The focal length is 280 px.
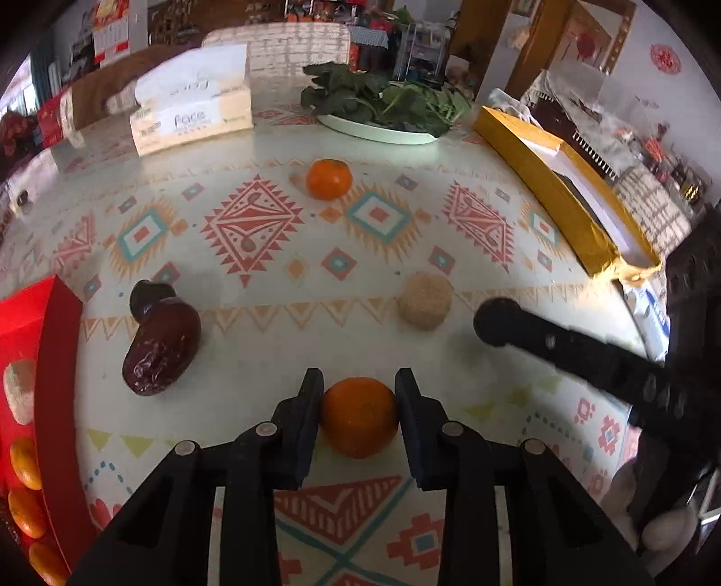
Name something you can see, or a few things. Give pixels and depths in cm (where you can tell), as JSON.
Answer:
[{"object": "yellow box", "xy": [563, 194], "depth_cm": 22.6}, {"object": "orange", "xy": [359, 417], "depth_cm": 9.8}, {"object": "tissue box", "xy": [192, 113], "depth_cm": 19.7}, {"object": "smaller dark fruit", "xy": [147, 300], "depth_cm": 11.4}, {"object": "red tray", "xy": [54, 361]}, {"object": "patterned desk", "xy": [253, 325], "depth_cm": 14.1}]

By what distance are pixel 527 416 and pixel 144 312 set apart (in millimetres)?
226

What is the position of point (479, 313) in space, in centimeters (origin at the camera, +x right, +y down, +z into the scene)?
(6.2, 0.5, 13.4)

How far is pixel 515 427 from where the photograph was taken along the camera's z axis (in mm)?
132

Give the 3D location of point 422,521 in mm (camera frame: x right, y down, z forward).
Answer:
(30, 106, 102)

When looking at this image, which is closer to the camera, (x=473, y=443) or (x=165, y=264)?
(x=473, y=443)

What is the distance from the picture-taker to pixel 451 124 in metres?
0.253

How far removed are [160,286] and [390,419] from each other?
0.433 feet

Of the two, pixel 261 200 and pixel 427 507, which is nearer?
pixel 427 507

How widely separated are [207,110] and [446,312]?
29.6 centimetres

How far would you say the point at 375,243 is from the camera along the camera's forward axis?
18.4 cm

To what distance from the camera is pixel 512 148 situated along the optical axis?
0.944 feet

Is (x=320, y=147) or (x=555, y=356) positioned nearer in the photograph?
(x=555, y=356)

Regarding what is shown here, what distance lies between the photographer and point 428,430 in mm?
79

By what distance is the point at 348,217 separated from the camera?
193 mm

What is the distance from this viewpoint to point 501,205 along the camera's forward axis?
24.4 cm

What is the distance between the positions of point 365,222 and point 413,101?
0.527 feet

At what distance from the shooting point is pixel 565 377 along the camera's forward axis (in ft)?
0.504
